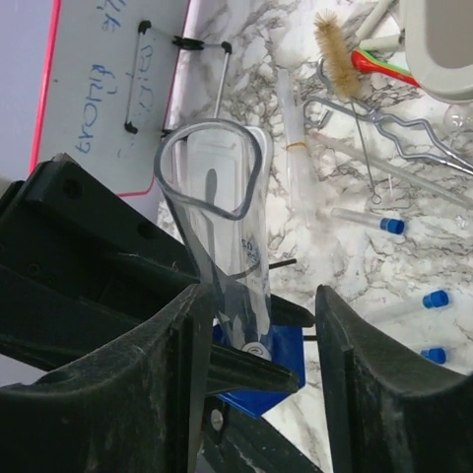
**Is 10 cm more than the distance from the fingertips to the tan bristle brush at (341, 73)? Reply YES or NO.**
NO

